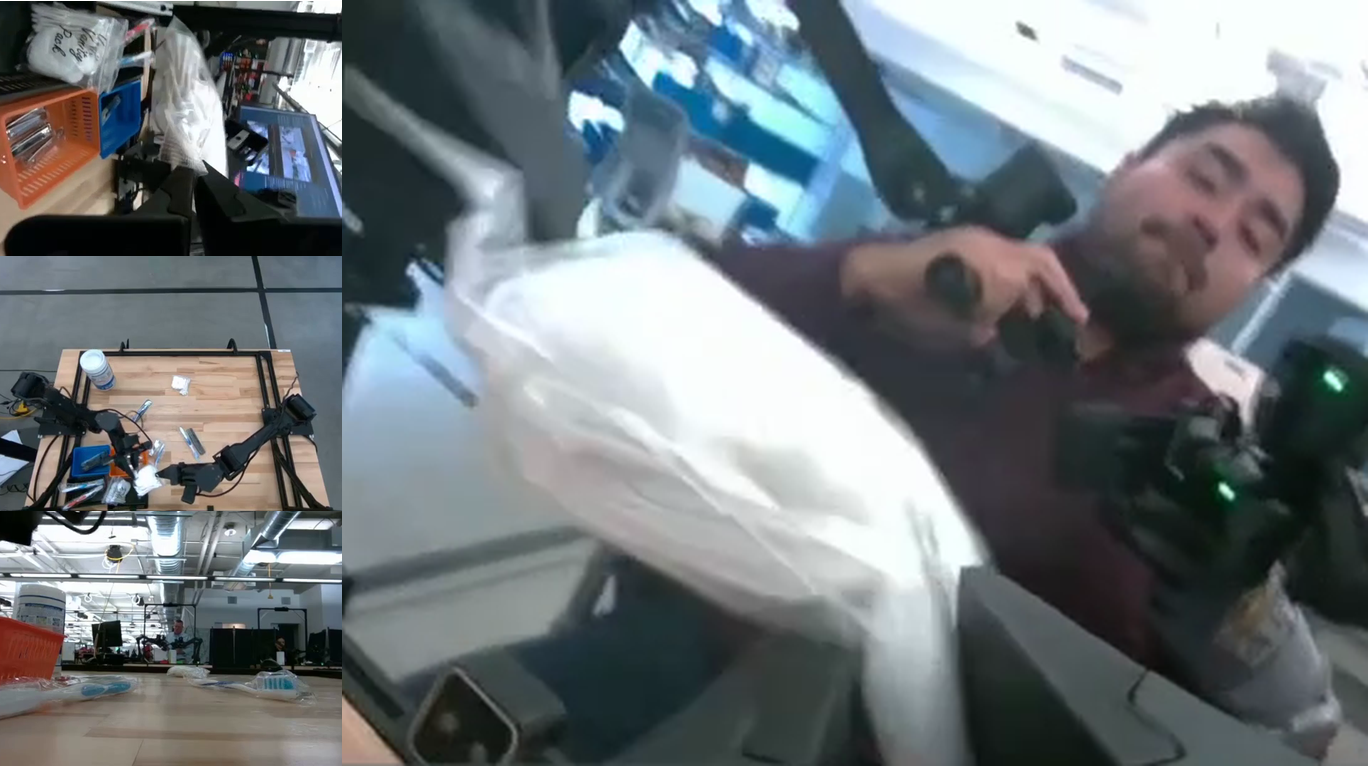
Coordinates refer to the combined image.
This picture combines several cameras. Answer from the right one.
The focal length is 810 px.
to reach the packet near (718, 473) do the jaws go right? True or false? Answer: false
